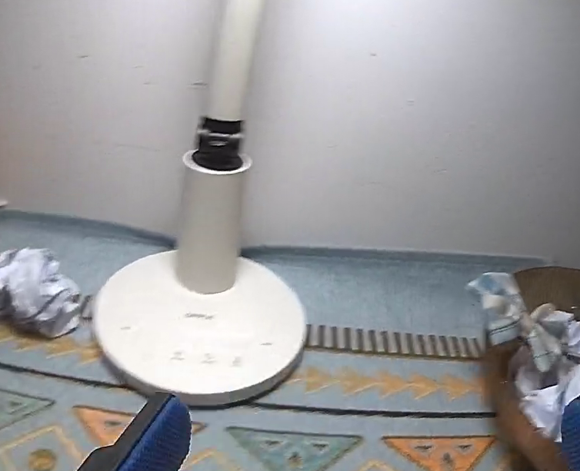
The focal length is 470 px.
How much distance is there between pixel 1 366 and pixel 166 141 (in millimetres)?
220

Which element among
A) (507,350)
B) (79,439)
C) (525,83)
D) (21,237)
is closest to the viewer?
(79,439)

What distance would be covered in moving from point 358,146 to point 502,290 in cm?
16.8

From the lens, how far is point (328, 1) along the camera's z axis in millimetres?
327

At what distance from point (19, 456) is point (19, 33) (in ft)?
1.060

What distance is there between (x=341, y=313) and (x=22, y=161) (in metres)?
0.325

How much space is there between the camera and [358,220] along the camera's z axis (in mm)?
419

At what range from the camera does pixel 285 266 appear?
16.72 inches

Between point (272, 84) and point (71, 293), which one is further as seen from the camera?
point (272, 84)

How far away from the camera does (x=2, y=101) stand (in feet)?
1.181

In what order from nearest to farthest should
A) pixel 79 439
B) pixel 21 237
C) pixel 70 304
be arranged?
1. pixel 79 439
2. pixel 70 304
3. pixel 21 237

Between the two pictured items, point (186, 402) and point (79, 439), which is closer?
point (79, 439)

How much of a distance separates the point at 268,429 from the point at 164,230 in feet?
0.711

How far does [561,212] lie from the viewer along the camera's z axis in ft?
1.348

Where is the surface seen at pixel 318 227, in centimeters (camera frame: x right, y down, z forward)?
(2.5, -0.7, 42.2)

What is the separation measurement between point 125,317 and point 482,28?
0.350 m

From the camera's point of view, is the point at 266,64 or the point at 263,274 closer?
the point at 266,64

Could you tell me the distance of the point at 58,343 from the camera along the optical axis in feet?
1.004

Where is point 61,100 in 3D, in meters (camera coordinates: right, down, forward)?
(-0.200, -0.116, 0.364)

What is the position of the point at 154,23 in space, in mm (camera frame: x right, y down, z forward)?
(-112, -165, 336)

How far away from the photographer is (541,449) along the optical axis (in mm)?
210

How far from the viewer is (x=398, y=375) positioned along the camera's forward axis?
1.100ft

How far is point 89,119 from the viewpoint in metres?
0.373
